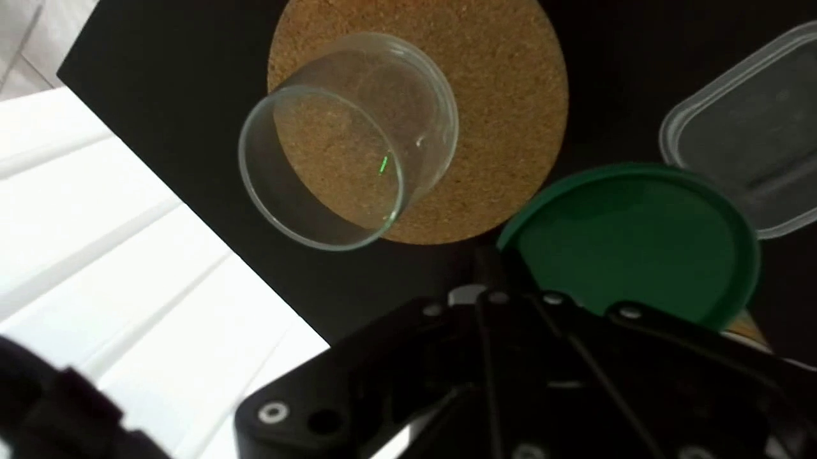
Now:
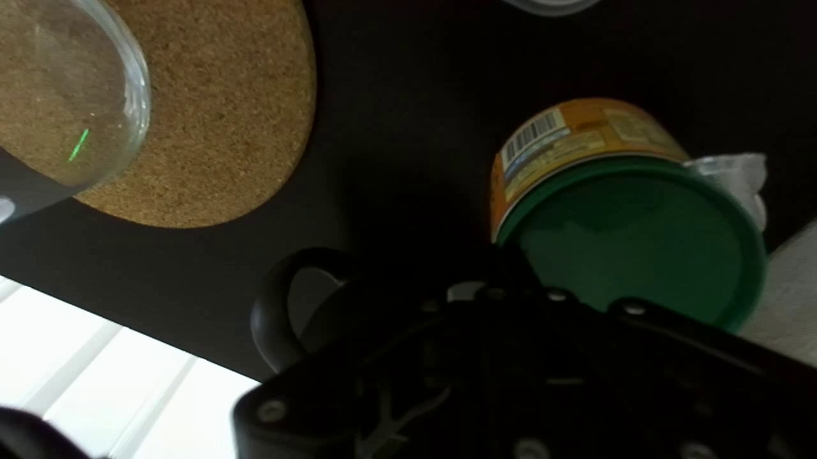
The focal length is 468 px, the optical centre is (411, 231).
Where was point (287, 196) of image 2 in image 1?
[461, 244]
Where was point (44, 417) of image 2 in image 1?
[51, 293]
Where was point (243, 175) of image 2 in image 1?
[444, 221]
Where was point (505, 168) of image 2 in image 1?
hidden
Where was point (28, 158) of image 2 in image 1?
[292, 144]
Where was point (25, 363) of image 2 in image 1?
[44, 236]
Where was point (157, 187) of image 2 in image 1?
[373, 201]
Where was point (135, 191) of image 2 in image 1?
[354, 197]
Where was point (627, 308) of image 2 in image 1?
on the gripper
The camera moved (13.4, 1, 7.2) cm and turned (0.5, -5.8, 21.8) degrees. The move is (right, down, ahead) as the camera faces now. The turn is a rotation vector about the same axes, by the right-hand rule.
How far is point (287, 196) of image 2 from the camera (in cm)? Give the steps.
Match in image 1: (461, 244)
Lens distortion: small
Corrected for the turn = (461, 244) rotated by (-0.5, 5.8, -21.8) degrees = (511, 219)
Disparity in x = 511 − 287 = 224 px
Pixels from centre = 511 − 411 = 100 px
Depth = (focal length × move right − pixels from centre × move ahead) ÷ disparity = (468 × 13.4 − 100 × 7.2) ÷ 224 = (6271.2 − 720) ÷ 224 = 5551.2 ÷ 224 = 24.8 cm
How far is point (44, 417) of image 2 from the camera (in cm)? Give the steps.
Match in image 1: (51, 293)
Lens distortion: small
Corrected for the turn = (51, 293) rotated by (-0.5, 5.8, -21.8) degrees = (165, 406)
Disparity in x = 165 − 44 = 121 px
Pixels from centre = 165 − 411 = -246 px
Depth = (focal length × move right − pixels from centre × move ahead) ÷ disparity = (468 × 13.4 − (-246) × 7.2) ÷ 121 = (6271.2 − (-1771.2)) ÷ 121 = 8042.4 ÷ 121 = 66.5 cm
